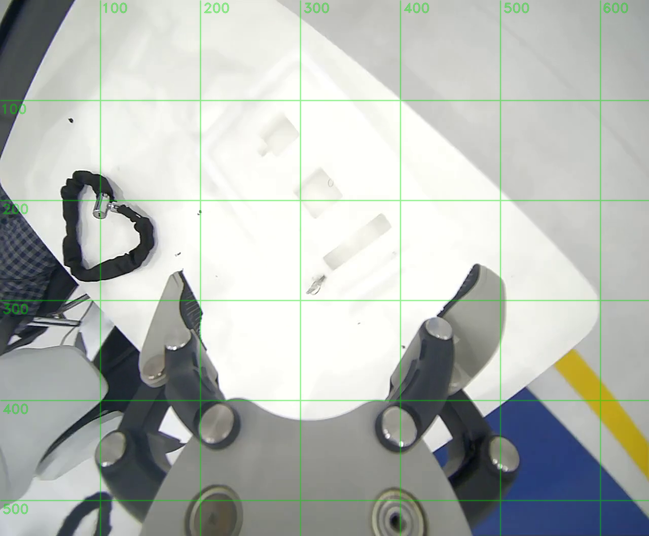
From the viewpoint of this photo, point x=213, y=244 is 391 millimetres away.
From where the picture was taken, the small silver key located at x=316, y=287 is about 338 millimetres away.
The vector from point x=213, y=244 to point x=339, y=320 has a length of 234 millimetres.
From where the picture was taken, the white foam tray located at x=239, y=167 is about 330 millimetres away.
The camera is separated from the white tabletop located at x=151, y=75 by 364 millimetres.
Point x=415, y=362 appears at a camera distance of 73 millimetres.
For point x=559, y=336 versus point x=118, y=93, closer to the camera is point x=559, y=336.
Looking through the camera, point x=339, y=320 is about 374 millimetres away.
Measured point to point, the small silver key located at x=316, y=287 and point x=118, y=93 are 456 millimetres apart.
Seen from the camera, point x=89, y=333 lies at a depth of 794 millimetres.
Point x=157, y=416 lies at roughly 78 millimetres from the camera.
